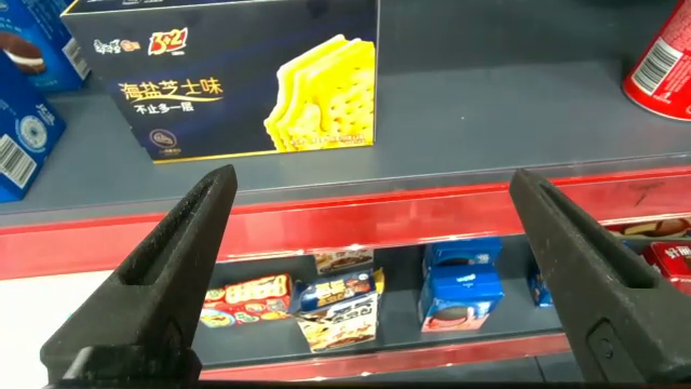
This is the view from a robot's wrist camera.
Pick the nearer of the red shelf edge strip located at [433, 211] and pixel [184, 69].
pixel [184, 69]

